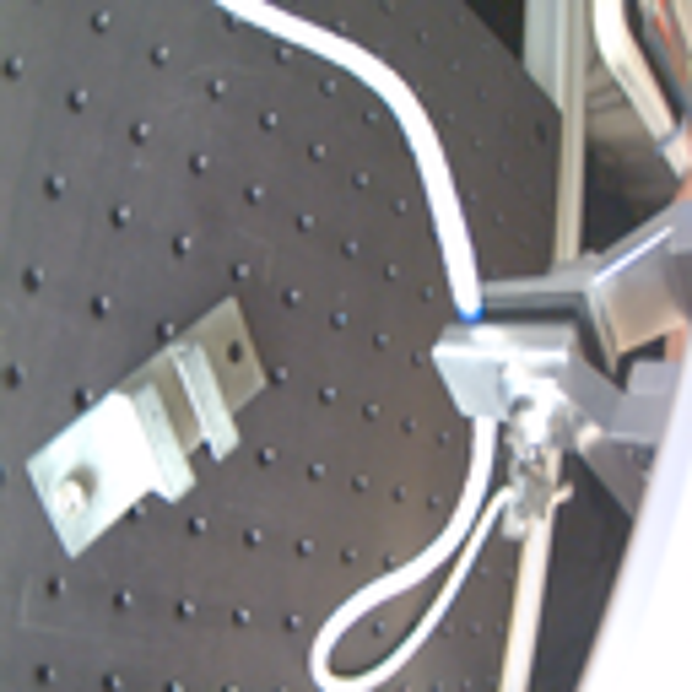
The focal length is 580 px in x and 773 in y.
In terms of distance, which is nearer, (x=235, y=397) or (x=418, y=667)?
(x=235, y=397)

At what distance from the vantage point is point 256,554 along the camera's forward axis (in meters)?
0.220

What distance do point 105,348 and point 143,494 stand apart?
4.1 centimetres

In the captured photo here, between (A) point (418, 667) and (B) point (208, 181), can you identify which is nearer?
(B) point (208, 181)

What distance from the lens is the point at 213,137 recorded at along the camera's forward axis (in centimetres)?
21.0

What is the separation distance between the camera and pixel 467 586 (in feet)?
0.975

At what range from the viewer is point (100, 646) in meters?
0.181

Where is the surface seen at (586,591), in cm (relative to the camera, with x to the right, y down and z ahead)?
(18.2, 13.5, 39.1)

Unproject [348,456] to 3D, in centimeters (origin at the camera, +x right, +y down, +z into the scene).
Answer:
(0.3, 3.5, 24.8)

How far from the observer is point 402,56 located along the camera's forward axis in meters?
0.270

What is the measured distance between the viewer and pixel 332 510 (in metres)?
0.243

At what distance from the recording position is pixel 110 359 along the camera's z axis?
186mm

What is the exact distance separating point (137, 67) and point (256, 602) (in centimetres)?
16.0

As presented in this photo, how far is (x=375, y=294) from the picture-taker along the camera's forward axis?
0.258 metres

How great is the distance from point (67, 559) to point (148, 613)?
0.034 m

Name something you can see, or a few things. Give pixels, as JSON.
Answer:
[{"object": "cable", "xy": [418, 137]}]

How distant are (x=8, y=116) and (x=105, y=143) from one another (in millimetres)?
35

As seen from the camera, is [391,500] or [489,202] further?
[489,202]
